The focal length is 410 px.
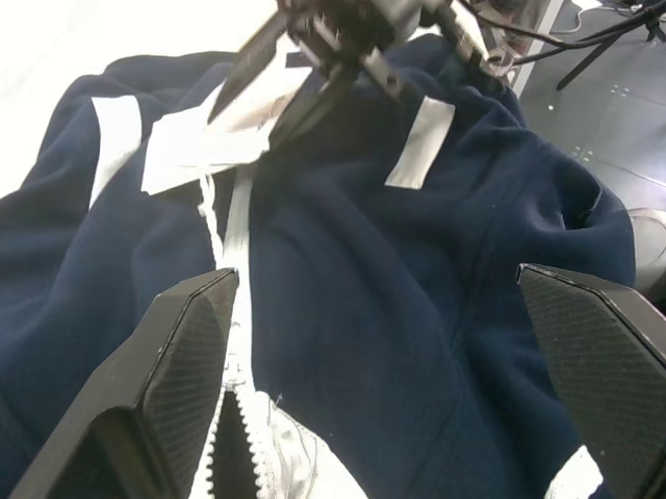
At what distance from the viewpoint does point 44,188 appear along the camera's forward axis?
204mm

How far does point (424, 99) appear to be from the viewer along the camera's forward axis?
256 millimetres

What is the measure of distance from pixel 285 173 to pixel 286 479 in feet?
0.501

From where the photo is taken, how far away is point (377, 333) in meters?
0.183

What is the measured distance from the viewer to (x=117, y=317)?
17.4cm

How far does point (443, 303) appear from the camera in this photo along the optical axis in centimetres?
19.7

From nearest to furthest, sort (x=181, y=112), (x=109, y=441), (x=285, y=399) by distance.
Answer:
1. (x=109, y=441)
2. (x=285, y=399)
3. (x=181, y=112)

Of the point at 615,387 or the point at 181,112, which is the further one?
the point at 181,112

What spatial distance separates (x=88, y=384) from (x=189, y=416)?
1.8 centimetres

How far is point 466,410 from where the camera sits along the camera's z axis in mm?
164

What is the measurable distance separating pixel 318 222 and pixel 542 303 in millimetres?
136

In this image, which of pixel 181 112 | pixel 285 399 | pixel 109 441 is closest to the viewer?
pixel 109 441

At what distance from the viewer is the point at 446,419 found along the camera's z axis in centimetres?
16.1

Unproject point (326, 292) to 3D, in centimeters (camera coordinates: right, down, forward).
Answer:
(-0.3, 2.0, 19.4)

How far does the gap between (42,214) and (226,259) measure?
9.7cm

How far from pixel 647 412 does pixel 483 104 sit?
0.745 feet

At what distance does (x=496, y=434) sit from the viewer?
0.524 feet

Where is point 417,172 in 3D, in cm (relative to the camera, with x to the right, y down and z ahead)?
(4.9, -4.6, 23.6)

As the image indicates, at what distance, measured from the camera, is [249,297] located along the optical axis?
0.190 metres

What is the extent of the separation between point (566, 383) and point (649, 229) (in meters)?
0.329

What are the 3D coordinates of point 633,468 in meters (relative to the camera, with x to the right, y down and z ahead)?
(0.049, 0.035, 0.066)
